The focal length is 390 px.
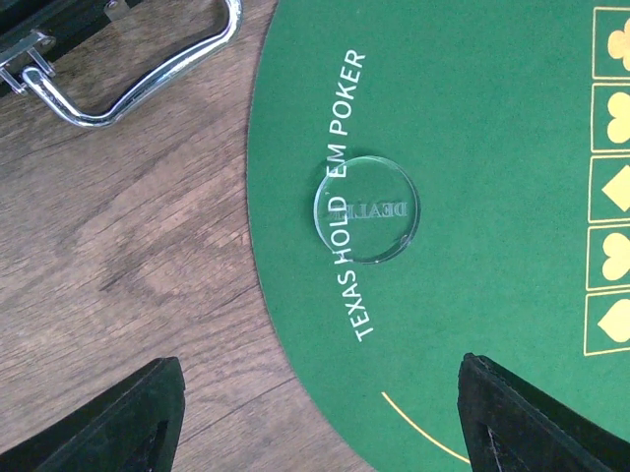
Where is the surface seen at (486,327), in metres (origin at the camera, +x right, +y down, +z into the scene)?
(0.106, 0.056, 0.243)

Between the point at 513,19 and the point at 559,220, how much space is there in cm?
12.6

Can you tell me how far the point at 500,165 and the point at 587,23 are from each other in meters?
0.104

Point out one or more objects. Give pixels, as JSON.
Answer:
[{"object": "clear dealer disc", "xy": [365, 208]}]

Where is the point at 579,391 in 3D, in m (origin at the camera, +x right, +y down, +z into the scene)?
(0.178, 0.105, 0.261)

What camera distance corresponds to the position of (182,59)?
0.189 meters

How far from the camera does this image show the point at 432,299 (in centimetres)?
23.4

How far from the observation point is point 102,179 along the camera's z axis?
0.649 feet

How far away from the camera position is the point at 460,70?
0.734 ft

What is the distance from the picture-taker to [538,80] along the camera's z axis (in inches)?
9.17

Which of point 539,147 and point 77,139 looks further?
point 539,147

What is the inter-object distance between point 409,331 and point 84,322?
18.2cm

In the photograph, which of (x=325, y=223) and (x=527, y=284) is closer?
(x=325, y=223)

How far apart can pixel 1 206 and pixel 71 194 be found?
0.108 ft

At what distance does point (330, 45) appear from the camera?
0.210m

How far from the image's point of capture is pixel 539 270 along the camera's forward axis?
0.807 feet

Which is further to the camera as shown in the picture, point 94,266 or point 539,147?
point 539,147

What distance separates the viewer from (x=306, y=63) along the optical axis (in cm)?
20.8
